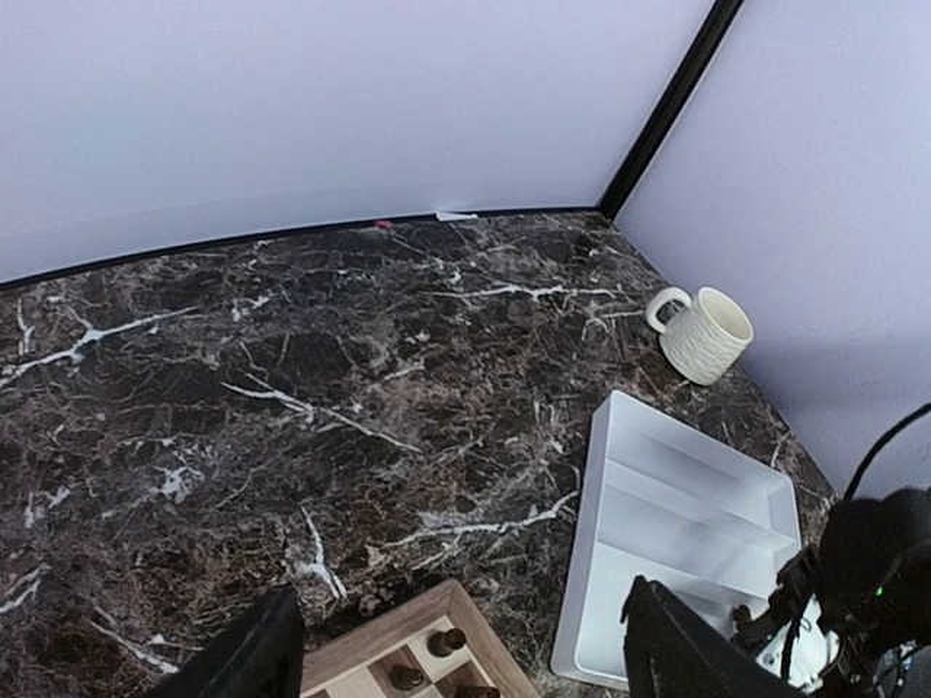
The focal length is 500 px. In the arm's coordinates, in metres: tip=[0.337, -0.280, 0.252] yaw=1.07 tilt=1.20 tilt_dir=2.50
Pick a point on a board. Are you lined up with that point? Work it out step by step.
Board: pixel (351, 668)
Going straight down, the gripper lands at: (336, 684)
Error right in the picture ≈ 0.007 m
Error up in the picture ≈ 0.012 m
Picture right, in the arm's axes = (cos(yaw), sin(yaw)) = (cos(1.07), sin(1.07)) = (0.480, 0.877)
Picture up, in the arm's axes = (-sin(yaw), cos(yaw)) = (-0.877, 0.480)
Move = error right × picture right + error up × picture up = 0.007 × (0.480, 0.877) + 0.012 × (-0.877, 0.480) = (-0.007, 0.012) m
New position = tip + move = (0.337, -0.280) + (-0.007, 0.012) = (0.330, -0.268) m
Distance to move = √((-0.007)² + 0.012²) = 0.014 m
Lined up (within 0.02 m)? 0.014 < 0.02, so yes
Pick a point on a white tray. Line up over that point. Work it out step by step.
White tray: pixel (684, 512)
Going straight down, the gripper lands at: (336, 684)
Error right in the picture ≈ 0.310 m
Error up in the picture ≈ 0.157 m
Picture right, in the arm's axes = (cos(yaw), sin(yaw)) = (cos(1.07), sin(1.07)) = (0.480, 0.877)
Picture up, in the arm's axes = (-sin(yaw), cos(yaw)) = (-0.877, 0.480)
Move = error right × picture right + error up × picture up = 0.310 × (0.480, 0.877) + 0.157 × (-0.877, 0.480) = (0.011, 0.347) m
New position = tip + move = (0.337, -0.280) + (0.011, 0.347) = (0.348, 0.067) m
Distance to move = √(0.011² + 0.347²) = 0.347 m
Lined up to begin with (within 0.02 m)? 0.347 ≥ 0.02, so no
